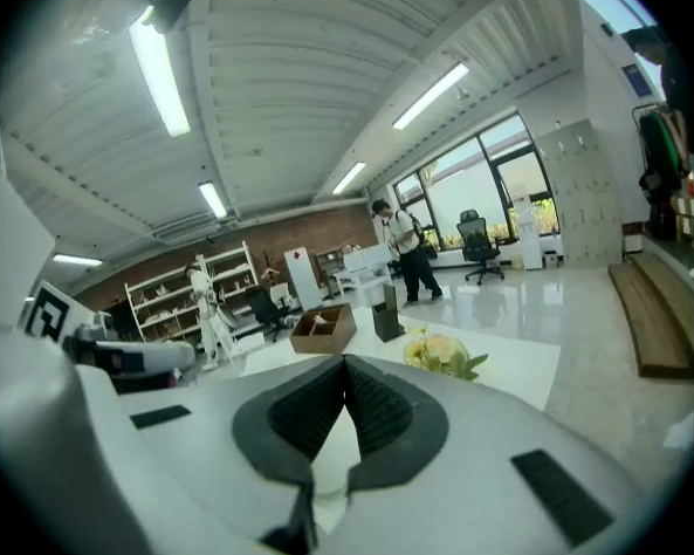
pixel x=348, y=108 camera depth: 1.72 m
farther target (pixel x=259, y=237, pixel x=190, y=197): Pixel x=259, y=237
which farther pixel x=423, y=164 or pixel x=489, y=160: Pixel x=423, y=164
